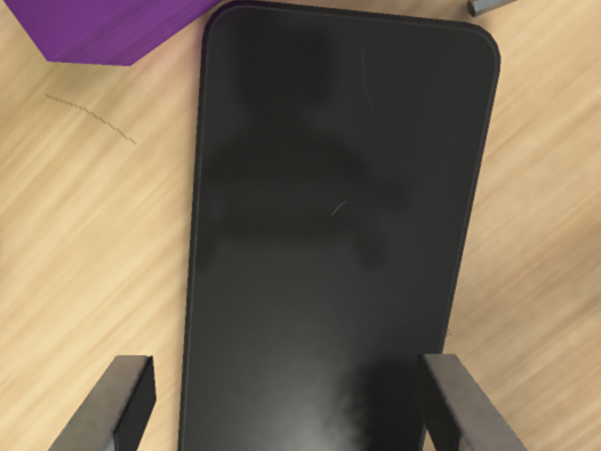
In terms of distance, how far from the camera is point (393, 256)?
0.462ft

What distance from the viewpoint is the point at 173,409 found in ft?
0.53

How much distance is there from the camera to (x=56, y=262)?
147mm

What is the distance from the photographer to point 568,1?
0.439 feet

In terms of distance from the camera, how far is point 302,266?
0.14 metres

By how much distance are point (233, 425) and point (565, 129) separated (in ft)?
0.39

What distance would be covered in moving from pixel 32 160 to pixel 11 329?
0.164 ft

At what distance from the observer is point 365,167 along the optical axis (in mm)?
134

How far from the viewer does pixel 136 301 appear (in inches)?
5.94

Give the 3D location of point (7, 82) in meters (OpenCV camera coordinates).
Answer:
(-0.074, -0.036, 0.134)

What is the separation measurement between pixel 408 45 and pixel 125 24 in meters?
0.07

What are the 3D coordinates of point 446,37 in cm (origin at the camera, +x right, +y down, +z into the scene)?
(3.3, -4.3, 12.7)

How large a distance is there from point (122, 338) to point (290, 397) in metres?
0.05

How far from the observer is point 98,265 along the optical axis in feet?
0.48
